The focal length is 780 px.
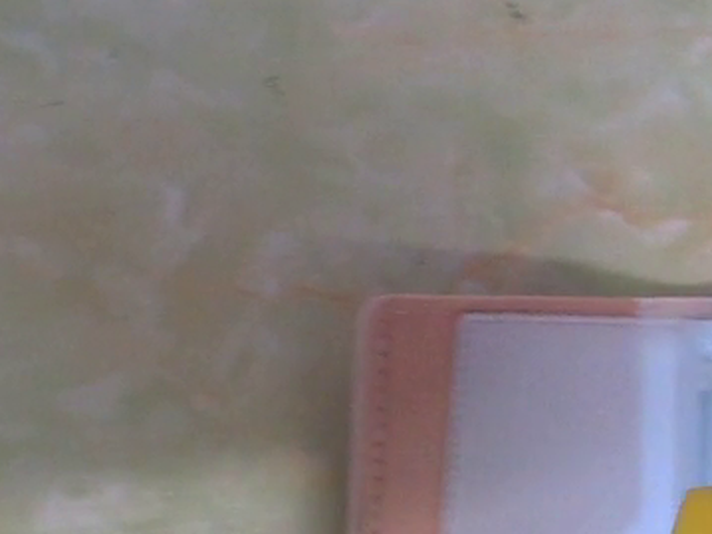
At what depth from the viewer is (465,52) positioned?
0.155 meters

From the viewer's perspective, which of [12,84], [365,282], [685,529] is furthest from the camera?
[365,282]

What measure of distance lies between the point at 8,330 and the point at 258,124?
2.23 inches

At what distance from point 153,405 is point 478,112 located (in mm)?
84

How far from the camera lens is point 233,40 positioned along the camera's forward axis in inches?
5.46

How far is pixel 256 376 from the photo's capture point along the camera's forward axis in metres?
0.141

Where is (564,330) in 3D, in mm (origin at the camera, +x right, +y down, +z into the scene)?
(40, 12, 155)

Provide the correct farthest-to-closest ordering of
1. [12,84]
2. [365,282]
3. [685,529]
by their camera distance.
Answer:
[365,282] > [12,84] > [685,529]

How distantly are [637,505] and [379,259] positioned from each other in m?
0.071

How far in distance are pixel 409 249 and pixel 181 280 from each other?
44 mm

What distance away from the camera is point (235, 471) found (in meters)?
0.140

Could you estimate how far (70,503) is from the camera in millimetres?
130

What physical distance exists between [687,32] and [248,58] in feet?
0.317

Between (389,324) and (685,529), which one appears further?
(389,324)

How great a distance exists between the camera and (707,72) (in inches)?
6.85

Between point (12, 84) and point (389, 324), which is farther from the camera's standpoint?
point (389, 324)

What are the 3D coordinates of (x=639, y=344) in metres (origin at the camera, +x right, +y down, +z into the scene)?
(0.055, 0.015, 0.160)

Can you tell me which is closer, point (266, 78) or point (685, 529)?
point (685, 529)

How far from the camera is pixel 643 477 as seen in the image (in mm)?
161

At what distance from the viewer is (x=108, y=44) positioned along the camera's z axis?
0.131 m

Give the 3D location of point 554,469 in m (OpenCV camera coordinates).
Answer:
(0.038, 0.039, 0.156)

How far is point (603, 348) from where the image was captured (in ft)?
0.515

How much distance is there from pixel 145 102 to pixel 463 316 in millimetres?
71
